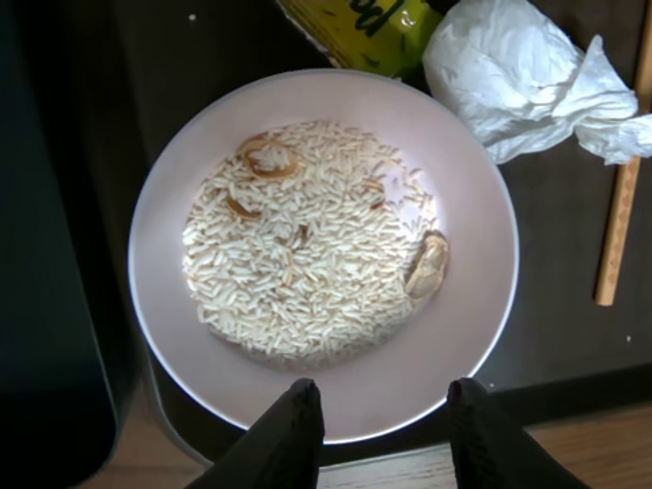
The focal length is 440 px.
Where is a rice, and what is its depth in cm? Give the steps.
Position in the image: (298, 269)
Endpoints: (273, 366), (337, 124)
Apparent span = √((337 − 273)² + (366 − 124)²) = 250 px
Physical span ≈ 9.4 cm
Depth = focal length × physical span ÷ apparent span = 440 × 9.4 ÷ 250 = 16.5 cm
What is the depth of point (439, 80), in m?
0.162
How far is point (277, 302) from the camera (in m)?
0.162
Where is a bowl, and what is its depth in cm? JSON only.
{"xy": [385, 387], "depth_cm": 17.0}
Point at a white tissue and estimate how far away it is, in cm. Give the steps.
Position in the image: (530, 93)
Endpoints: (524, 153), (602, 50)
Apparent span = √((602 − 524)² + (153 − 50)²) = 129 px
Physical span ≈ 4.4 cm
Depth = focal length × physical span ÷ apparent span = 440 × 4.4 ÷ 129 = 15.0 cm
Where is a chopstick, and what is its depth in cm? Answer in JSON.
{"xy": [605, 294], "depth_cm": 19.9}
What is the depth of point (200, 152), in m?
0.138
